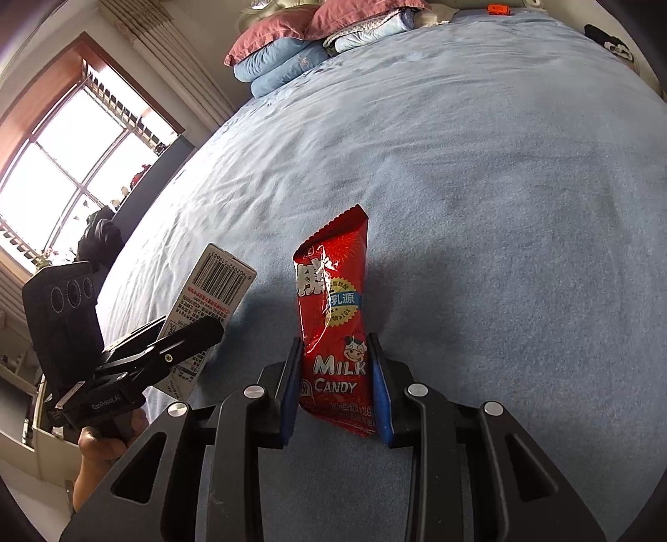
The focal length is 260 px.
estimated width of the red milk candy wrapper (centimeters): 2.8
the red milk candy wrapper observed depth (centimeters): 9.5
